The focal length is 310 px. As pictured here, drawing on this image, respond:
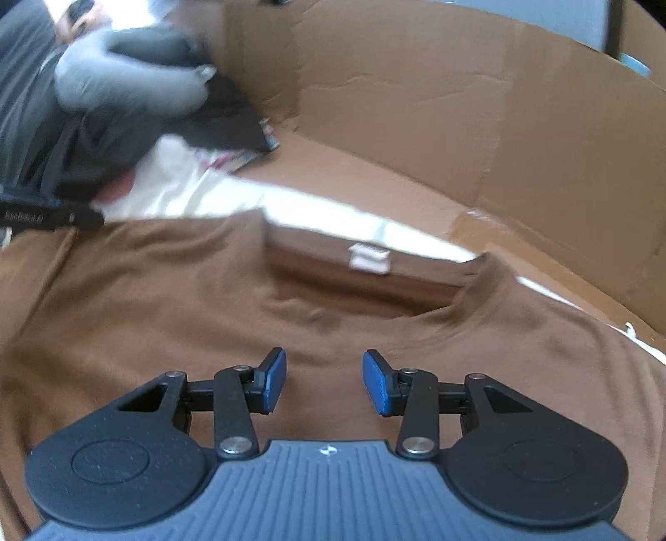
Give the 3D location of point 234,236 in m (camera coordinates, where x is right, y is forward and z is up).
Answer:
(-0.072, 0.222, 0.034)

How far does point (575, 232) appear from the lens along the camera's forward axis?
23.1 cm

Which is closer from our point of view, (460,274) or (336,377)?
(336,377)

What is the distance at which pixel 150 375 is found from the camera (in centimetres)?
16.4

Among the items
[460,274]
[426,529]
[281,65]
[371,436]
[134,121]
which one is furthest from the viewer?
[281,65]

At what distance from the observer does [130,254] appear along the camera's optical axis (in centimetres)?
21.9

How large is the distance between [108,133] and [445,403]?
38.1 cm

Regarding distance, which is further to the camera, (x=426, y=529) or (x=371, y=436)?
(x=371, y=436)

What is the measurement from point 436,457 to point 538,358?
0.521 feet

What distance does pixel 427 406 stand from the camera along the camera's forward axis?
72 mm

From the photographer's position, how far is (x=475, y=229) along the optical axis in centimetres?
28.5

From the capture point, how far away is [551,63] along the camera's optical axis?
6.36 inches

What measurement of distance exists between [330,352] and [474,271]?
0.379 ft

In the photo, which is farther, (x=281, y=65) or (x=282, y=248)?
(x=281, y=65)

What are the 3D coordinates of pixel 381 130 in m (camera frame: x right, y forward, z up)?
(0.062, 0.344, 0.186)

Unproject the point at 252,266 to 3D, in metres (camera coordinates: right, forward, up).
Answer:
(-0.054, 0.210, 0.011)

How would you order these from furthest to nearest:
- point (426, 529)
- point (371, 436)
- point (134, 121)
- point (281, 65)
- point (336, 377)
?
1. point (281, 65)
2. point (134, 121)
3. point (336, 377)
4. point (371, 436)
5. point (426, 529)

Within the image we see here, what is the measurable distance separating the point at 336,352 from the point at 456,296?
89mm

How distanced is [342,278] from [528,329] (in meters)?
0.133

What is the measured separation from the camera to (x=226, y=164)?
34.6 centimetres

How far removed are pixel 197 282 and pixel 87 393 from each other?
11.6cm

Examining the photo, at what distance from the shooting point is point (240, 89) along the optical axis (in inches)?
16.83

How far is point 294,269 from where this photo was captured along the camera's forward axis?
0.689 feet
